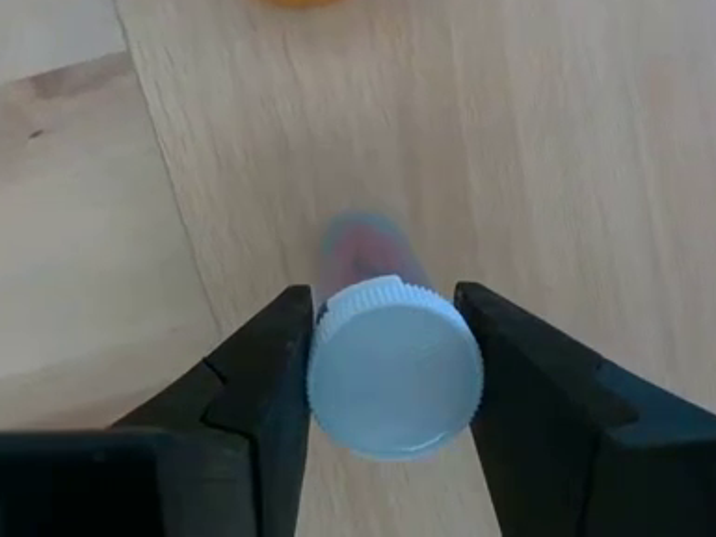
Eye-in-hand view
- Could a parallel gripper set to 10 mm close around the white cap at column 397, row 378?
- no
